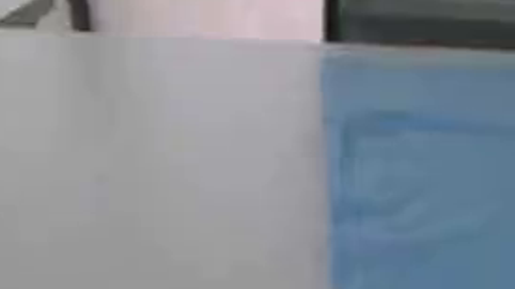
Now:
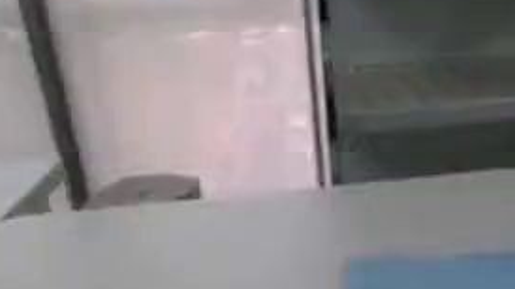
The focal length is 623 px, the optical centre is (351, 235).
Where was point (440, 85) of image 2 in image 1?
out of view
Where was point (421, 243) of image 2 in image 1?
[368, 97]
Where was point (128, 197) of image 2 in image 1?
hidden
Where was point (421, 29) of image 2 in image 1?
out of view
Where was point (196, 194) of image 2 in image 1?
hidden
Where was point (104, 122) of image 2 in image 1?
out of view
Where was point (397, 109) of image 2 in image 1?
out of view
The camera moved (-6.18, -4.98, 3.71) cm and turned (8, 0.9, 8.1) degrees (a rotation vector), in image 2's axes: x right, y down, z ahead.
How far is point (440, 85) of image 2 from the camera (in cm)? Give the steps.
Match in image 1: out of view, so can't triangulate
Estimated depth ≈ 128.5 cm
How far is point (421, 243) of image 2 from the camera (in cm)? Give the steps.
Match in image 1: (368, 97)
Lens distortion: small
With the camera's turn undone = (368, 97) rotated by (-8, -0.9, -8.1) degrees = (345, 186)
Shift in x = 345 − 421 = -76 px
Pixels from centre = 345 − 351 = -6 px
Depth = (focal length × move right − pixels from centre × move ahead) ÷ shift = (623 × (-6.18) − (-6) × 3.71) ÷ (-76) = (-3850.14 − (-22.26)) ÷ (-76) = -3827.88 ÷ (-76) = 50.4 cm
